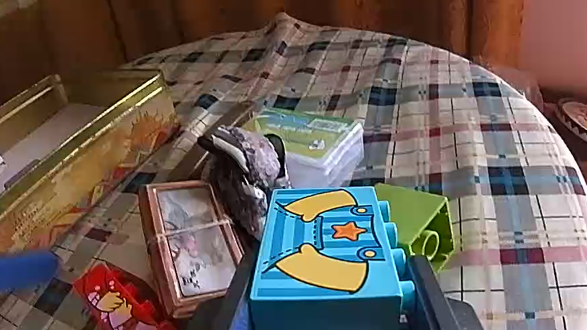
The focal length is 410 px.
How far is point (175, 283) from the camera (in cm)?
15.7
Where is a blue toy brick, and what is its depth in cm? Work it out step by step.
Pixel: (327, 268)
Endpoints: (251, 284), (403, 279)
Size in pixels = sqrt((403 - 251)^2 + (284 - 279)^2) = 152 px
Real size ≈ 3.9 cm
Depth = focal length * real size / size in pixels = 410 * 3.9 / 152 = 10.5 cm
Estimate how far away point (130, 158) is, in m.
0.28
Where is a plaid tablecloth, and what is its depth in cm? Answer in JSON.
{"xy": [500, 181], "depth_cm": 21.1}
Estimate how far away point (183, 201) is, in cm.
19.1
